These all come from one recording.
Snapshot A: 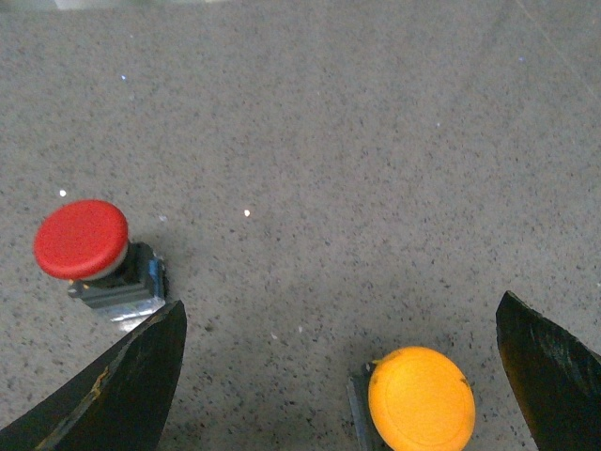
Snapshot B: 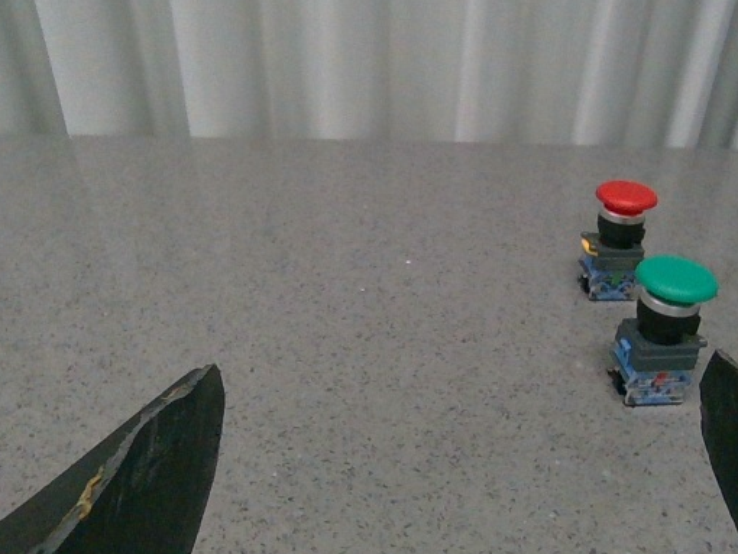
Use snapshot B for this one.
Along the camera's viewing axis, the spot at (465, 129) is 26.3 inches out.
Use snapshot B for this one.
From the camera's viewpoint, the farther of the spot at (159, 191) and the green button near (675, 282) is the spot at (159, 191).
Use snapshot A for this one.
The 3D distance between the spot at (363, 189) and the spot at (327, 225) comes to 1.7 inches.
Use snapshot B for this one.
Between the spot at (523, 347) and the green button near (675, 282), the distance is 4.1 inches.
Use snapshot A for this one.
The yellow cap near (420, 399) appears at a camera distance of 4.7 inches.
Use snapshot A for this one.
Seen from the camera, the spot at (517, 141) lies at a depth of 12.1 inches.
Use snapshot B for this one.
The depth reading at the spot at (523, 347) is 13.6 inches.
